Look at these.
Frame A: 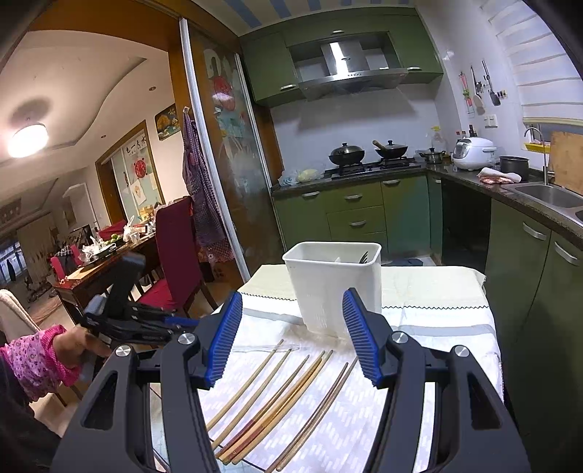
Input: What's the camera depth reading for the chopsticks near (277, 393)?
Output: About 27.4 cm.
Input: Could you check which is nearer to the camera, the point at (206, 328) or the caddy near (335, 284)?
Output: The point at (206, 328).
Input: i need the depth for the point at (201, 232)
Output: About 140.7 cm.
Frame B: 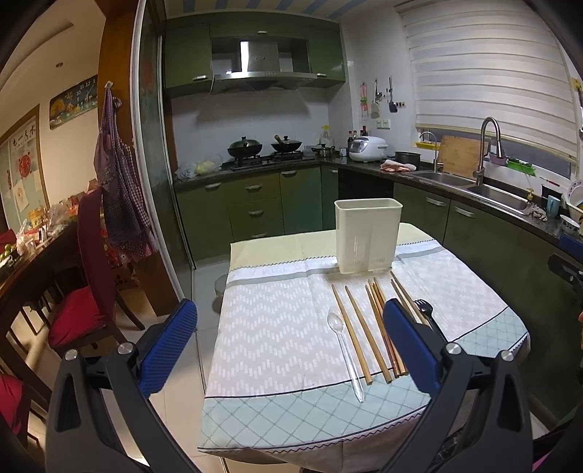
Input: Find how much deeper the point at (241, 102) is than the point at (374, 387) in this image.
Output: About 171.5 cm.
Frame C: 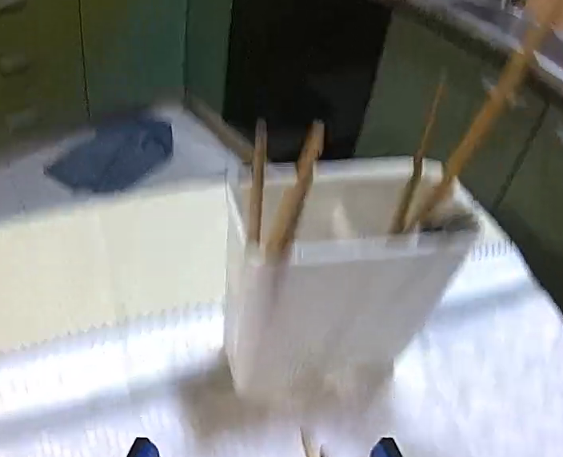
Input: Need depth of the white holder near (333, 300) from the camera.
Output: About 27.4 cm.
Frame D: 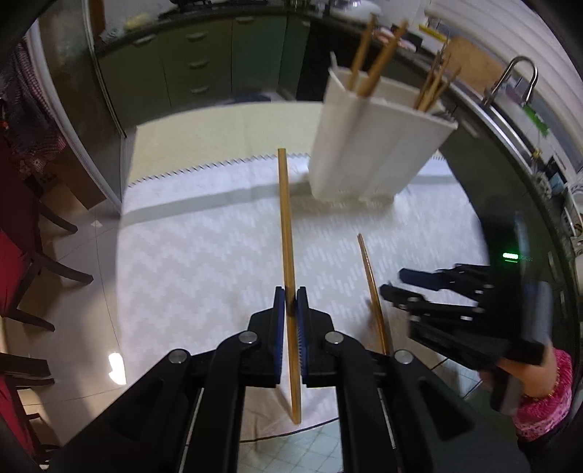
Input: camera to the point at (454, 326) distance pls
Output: About 12.2 cm.
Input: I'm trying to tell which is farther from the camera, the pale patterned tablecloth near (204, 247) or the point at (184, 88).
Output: The point at (184, 88).
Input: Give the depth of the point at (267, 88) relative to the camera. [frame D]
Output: About 157.1 cm.
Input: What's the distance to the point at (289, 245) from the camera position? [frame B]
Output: About 65.8 cm.
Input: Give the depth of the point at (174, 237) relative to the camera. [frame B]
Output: About 144.2 cm.
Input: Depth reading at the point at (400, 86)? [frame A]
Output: About 165.2 cm.
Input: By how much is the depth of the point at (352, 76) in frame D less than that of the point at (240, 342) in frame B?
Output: 21.4 cm.
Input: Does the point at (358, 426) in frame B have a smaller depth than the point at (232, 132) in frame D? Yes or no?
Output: Yes.
